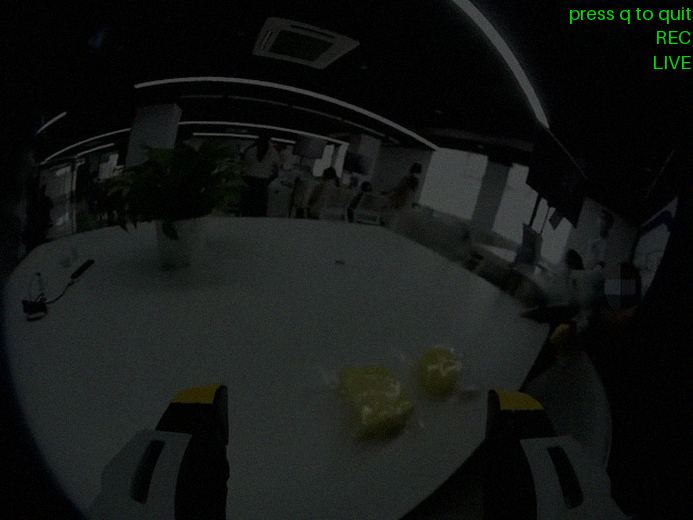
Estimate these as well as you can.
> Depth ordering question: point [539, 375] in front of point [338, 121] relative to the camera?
yes
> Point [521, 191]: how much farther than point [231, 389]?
129.5 in
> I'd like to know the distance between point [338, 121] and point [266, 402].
248.8 in
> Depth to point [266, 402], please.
9.4 in
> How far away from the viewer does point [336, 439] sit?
8.6 in
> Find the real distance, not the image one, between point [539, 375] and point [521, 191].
187.7 in
